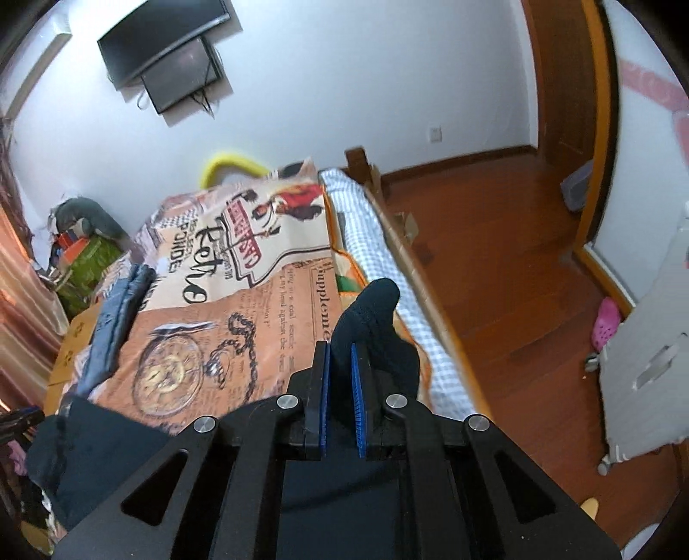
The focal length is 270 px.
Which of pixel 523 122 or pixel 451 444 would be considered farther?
pixel 523 122

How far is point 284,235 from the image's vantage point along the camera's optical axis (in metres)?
0.44

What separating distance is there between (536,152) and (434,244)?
134.3cm

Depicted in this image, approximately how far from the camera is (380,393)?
83mm

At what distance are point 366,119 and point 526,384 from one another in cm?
145.9

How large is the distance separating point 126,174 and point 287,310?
66.14 inches

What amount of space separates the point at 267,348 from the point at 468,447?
28.1 cm

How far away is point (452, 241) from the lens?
1093 millimetres

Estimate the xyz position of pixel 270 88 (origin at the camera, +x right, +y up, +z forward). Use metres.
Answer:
(-0.345, 1.026, 1.070)

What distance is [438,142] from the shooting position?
141.1cm

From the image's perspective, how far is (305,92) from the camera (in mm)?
1119

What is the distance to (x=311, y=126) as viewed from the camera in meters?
1.26

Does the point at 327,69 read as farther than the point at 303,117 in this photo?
No

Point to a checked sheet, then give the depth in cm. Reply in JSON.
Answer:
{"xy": [411, 307], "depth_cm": 43.3}

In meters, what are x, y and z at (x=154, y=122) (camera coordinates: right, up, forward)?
(-1.031, 0.923, 1.023)

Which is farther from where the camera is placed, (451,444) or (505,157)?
(505,157)

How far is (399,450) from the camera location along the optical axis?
6.3 centimetres

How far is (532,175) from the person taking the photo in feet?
4.09
